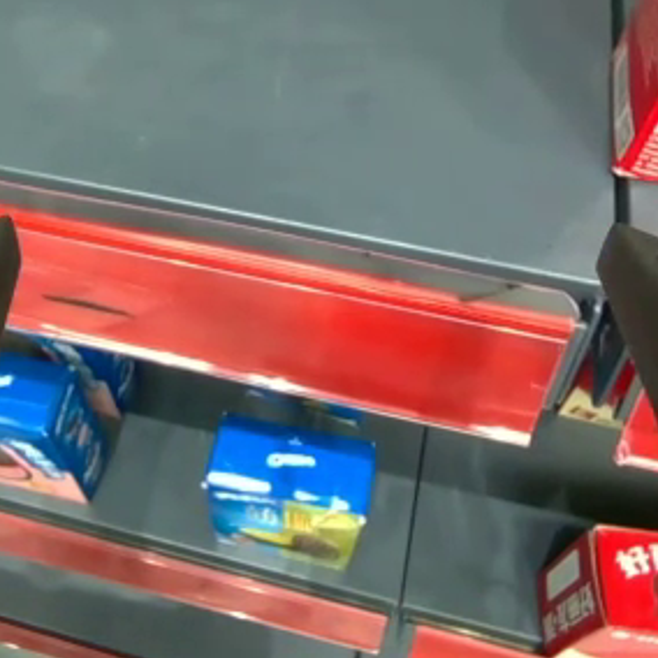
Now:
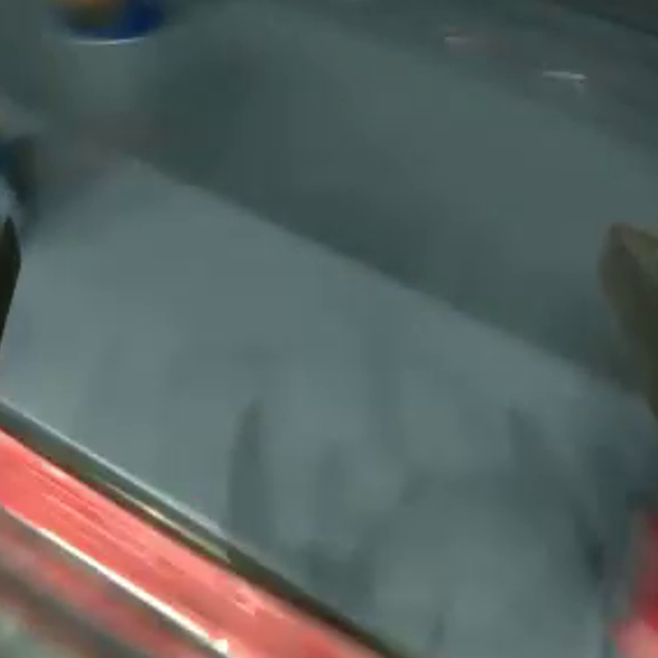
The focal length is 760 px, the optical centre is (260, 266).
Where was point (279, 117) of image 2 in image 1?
out of view
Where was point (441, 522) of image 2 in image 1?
[343, 100]
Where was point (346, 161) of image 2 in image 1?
out of view
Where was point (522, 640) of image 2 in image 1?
[477, 184]
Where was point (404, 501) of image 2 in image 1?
[292, 92]
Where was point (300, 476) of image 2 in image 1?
[155, 100]
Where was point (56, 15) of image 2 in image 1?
out of view
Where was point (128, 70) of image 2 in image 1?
out of view
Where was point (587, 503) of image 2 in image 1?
[508, 43]
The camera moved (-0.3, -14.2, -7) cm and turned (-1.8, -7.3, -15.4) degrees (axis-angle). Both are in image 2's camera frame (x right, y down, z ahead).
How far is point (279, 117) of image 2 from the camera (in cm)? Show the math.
Same point in image 1: out of view, so can't triangulate
Depth by eye ≈ 39.1 cm
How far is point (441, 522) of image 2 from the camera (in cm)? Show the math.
Same point in image 1: (343, 100)
Lens distortion: small
Without the rotation = (343, 100) rotated by (1.8, 7.3, 15.4) degrees = (489, 113)
Disparity in y = 113 - 522 = -409 px
Pixels from centre = 113 - 266 = -153 px
Depth = (focal length * move down - pixels from centre * move ahead) / disparity = (760 * (-14.2) - (-153) * (-7)) / (-409) = (-10792 - 1071) / (-409) = -11863 / (-409) = 29.0 cm
